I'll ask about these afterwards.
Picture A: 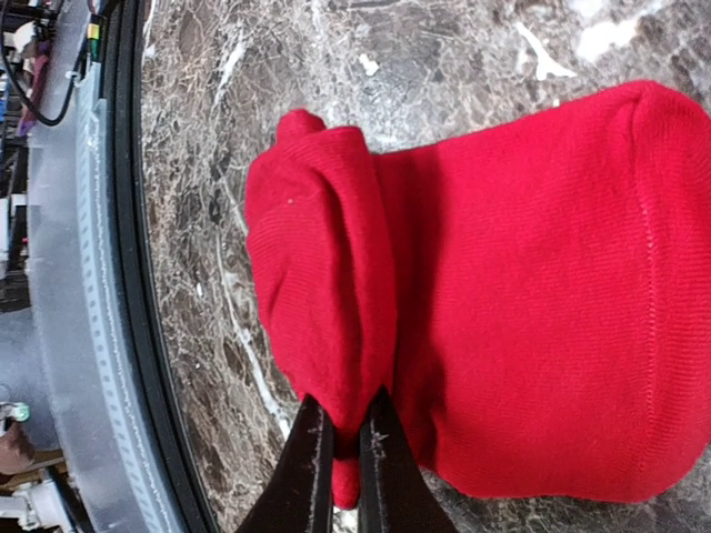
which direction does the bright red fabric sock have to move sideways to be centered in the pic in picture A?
Left
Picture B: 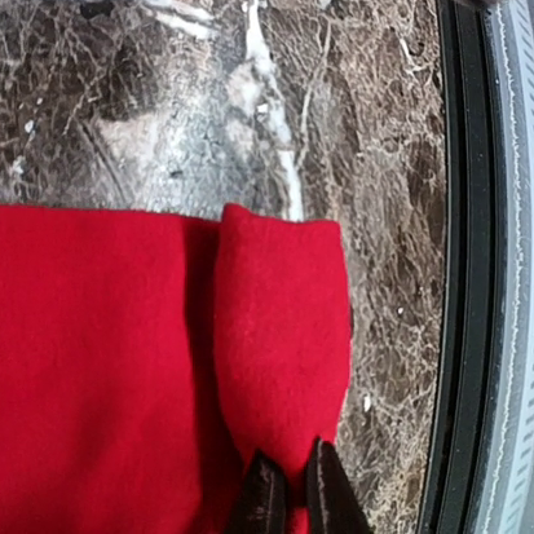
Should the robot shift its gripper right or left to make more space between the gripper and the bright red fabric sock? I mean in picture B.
Right
